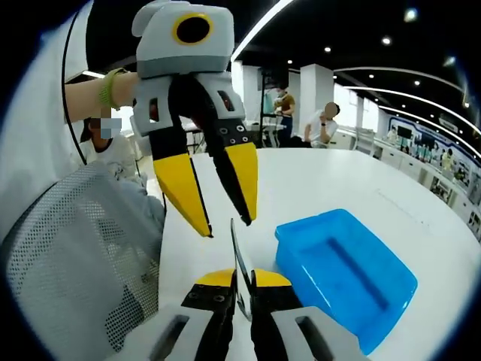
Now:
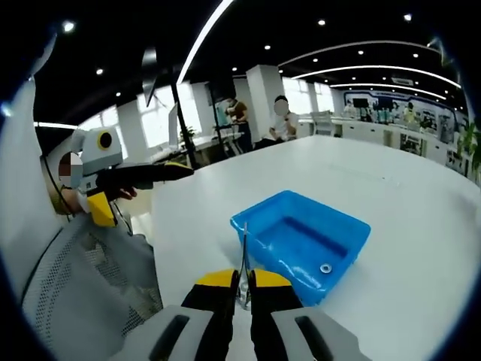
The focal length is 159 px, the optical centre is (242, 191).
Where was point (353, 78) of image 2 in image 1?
[403, 106]
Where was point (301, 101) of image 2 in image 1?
[348, 112]
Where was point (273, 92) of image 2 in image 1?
[323, 95]
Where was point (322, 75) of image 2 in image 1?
[374, 93]
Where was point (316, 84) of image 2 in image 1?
[365, 100]
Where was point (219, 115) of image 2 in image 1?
[265, 102]
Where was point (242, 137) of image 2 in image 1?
[283, 130]
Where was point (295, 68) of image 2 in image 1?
[349, 78]
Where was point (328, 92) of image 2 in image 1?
[375, 111]
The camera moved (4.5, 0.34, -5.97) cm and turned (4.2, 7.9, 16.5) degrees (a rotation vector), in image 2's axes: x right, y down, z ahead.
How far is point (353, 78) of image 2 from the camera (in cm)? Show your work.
Match in image 1: (403, 106)
Lens distortion: too large to triangulate
Depth by eye ≈ 344.1 cm
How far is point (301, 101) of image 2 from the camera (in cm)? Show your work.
Match in image 1: (348, 112)
Lens distortion: too large to triangulate
Depth by eye ≈ 463.4 cm
